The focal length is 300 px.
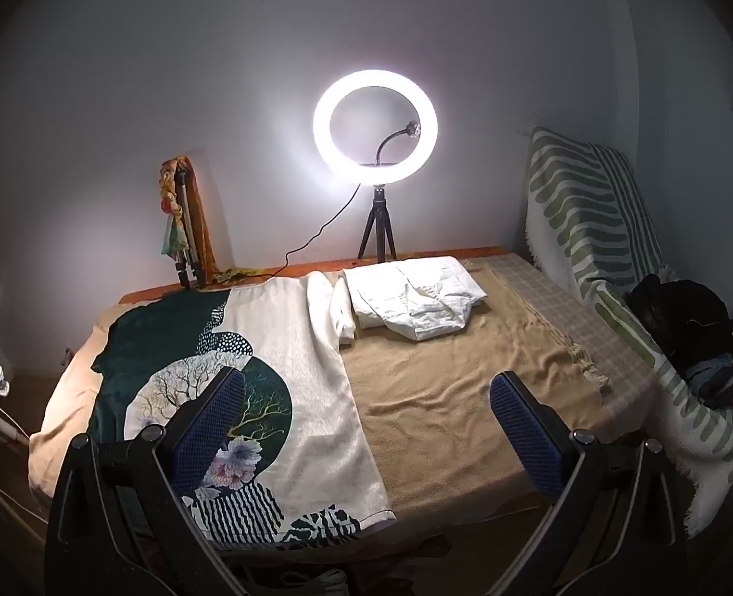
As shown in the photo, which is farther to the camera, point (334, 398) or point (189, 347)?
point (189, 347)

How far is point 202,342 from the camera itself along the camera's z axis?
49.0 cm

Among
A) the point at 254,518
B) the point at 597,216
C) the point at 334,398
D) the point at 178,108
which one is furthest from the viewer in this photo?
the point at 597,216

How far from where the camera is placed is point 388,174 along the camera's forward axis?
2.021 ft

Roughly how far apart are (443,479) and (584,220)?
754mm

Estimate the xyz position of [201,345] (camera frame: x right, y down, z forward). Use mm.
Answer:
(-305, 89, 485)

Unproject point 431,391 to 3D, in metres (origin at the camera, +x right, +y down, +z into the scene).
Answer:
(0.094, 0.135, 0.409)

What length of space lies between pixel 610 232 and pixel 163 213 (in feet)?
4.106

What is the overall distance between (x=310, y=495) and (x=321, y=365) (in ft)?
0.695

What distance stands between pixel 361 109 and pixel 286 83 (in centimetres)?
18.3

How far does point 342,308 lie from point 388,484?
326 millimetres

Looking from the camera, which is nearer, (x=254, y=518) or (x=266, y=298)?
(x=254, y=518)

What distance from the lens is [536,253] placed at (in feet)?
2.570

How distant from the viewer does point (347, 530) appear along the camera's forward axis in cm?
24.9

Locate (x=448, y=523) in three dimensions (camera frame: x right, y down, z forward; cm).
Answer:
(9.8, 27.5, 27.6)

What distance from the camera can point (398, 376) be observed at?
17.17 inches

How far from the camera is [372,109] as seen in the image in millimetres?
561

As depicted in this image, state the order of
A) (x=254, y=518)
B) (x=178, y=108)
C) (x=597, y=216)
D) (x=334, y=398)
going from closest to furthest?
(x=254, y=518)
(x=334, y=398)
(x=178, y=108)
(x=597, y=216)

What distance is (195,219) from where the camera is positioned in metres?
0.593

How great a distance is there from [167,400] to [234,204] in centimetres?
46.8

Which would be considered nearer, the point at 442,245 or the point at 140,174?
the point at 140,174

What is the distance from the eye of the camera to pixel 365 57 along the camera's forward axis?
0.515 meters

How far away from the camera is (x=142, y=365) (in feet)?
1.408
